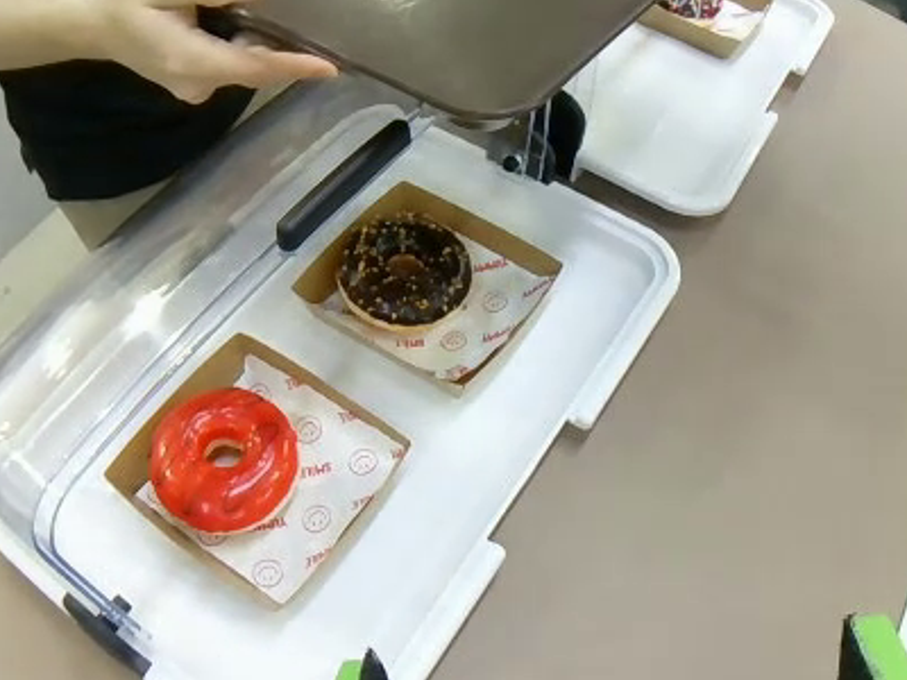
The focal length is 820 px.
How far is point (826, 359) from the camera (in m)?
0.61
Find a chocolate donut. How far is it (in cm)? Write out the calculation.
Location: (402, 277)
Edge pixels: (343, 251), (465, 292)
Span in pixels = sqrt((465 - 343)**2 + (292 - 251)**2) = 129 px
Actual span ~ 8.9 cm
Distance from the camera = focal length * actual span / span in pixels = 820 * 8.9 / 129 = 56.6 cm
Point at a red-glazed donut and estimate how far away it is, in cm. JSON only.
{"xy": [212, 495], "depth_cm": 44.1}
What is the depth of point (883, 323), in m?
0.64
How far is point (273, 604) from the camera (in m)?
0.44
